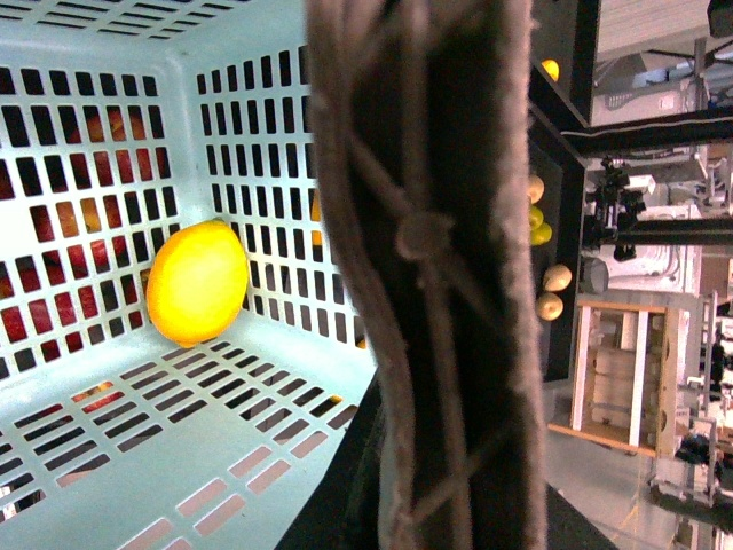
what is distance between the lemon at pixel (198, 283) and the point at (83, 336)
~0.078m.
how far apart the point at (71, 175) and the point at (315, 354)
~0.184m.
Of the lemon at pixel (198, 283) and the point at (315, 431), is the latter farther from the camera?
No.
Is the camera more than 0.15m away from the point at (112, 297)?
Yes.
The point at (71, 175) is how far from the camera?
~0.265m.
